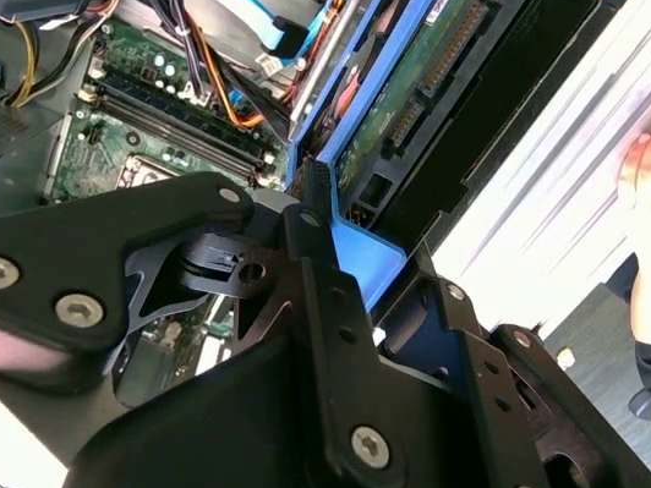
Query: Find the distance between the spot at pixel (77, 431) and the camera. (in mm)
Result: About 62mm
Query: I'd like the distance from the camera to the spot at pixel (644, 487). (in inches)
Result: About 3.4in
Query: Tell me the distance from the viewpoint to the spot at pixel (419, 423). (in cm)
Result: About 8.0cm
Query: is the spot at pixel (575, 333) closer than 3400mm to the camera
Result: Yes
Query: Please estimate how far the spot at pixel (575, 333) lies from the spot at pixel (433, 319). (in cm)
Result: About 171.6cm
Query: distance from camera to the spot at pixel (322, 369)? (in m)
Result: About 0.072m
